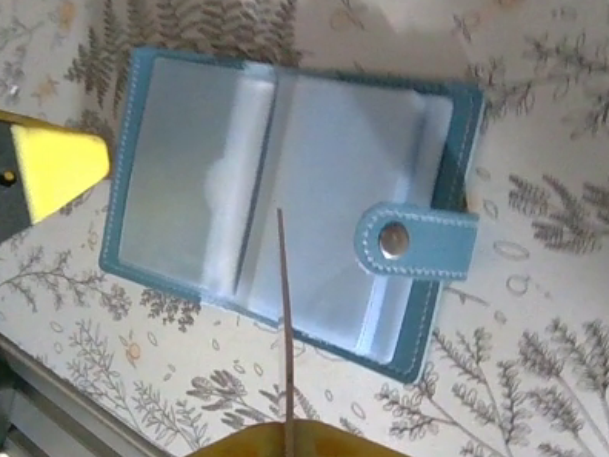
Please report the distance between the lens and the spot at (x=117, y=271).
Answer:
27.3 cm or so.
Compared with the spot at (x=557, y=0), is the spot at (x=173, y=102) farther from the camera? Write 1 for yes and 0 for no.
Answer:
1
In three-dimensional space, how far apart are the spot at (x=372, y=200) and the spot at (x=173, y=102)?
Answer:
Around 10.5 cm.
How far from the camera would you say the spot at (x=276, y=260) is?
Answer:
It's roughly 23.5 cm from the lens.
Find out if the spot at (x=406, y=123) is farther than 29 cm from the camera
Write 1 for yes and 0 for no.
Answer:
0
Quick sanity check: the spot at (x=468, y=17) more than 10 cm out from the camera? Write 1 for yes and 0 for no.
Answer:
1
